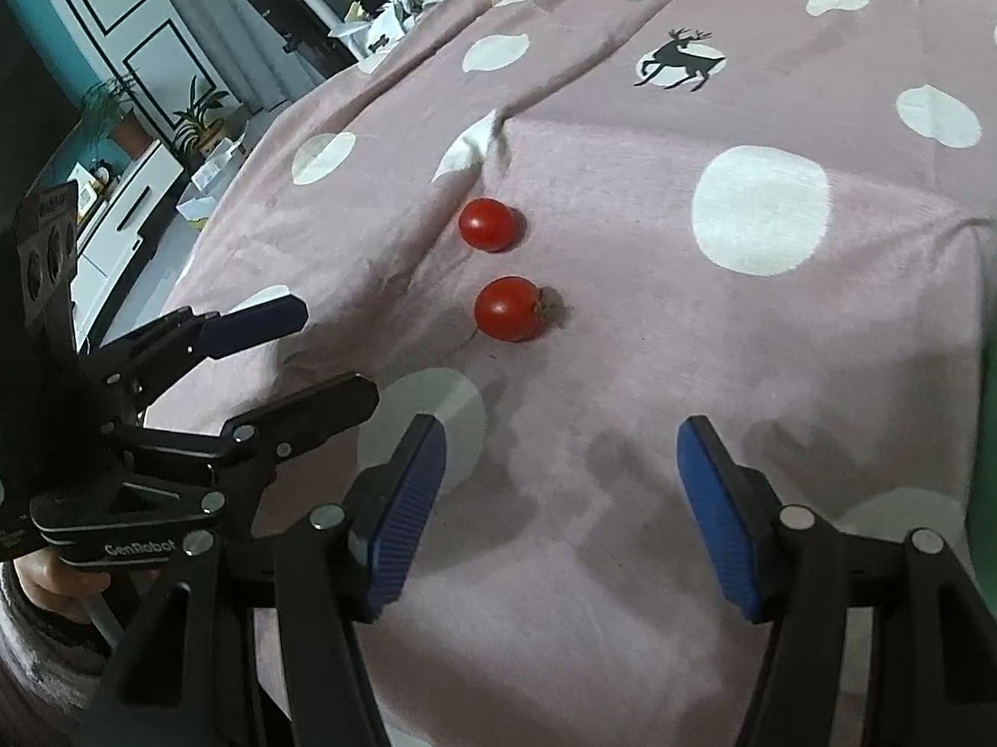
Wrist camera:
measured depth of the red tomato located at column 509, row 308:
8.1 in
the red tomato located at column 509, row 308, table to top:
0.9 in
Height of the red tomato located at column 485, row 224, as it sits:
0.8 in
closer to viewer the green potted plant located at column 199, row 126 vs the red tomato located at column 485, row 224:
The red tomato
